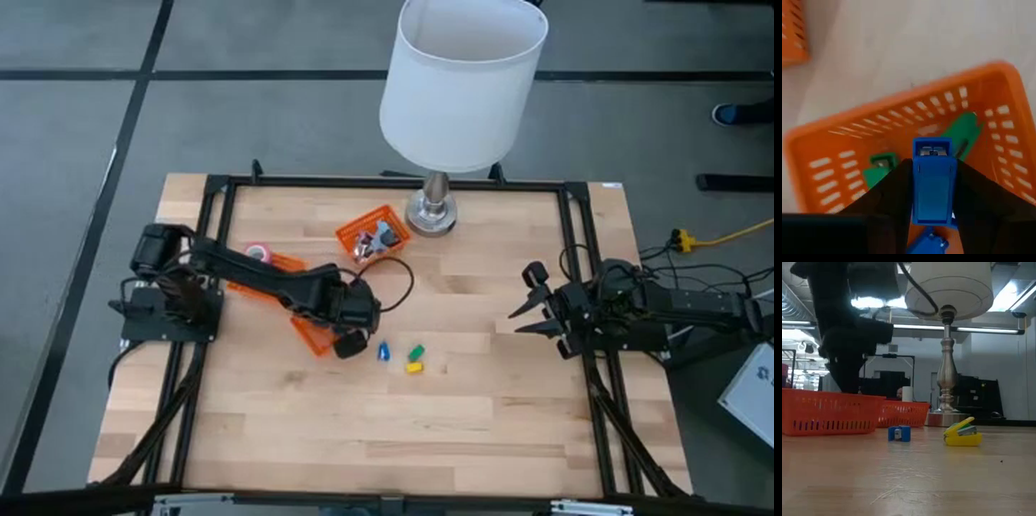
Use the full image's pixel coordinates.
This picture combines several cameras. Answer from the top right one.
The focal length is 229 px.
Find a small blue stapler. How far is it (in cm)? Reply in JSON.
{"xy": [933, 179], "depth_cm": 8.7}
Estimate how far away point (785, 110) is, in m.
0.177
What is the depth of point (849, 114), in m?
0.109
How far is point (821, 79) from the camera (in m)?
0.169
